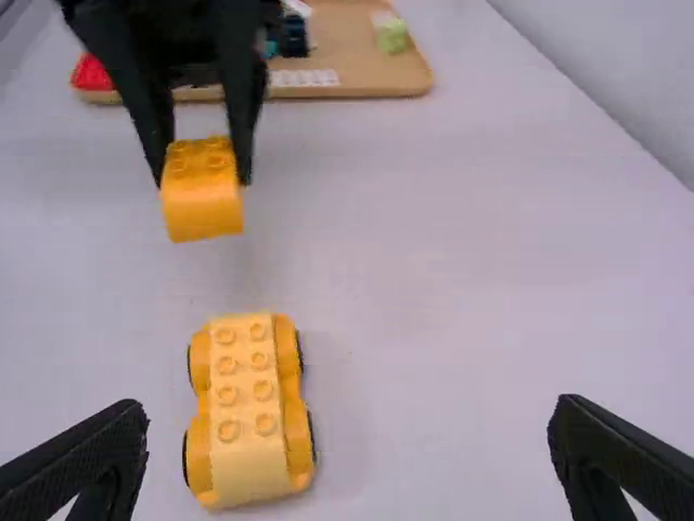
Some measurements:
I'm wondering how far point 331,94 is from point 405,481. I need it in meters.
It comes to 0.373 m.
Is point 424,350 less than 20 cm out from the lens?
no
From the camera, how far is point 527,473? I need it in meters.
Estimated at 0.219 m.
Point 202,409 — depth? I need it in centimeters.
It's 20.5 cm away.
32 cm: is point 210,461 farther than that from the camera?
no
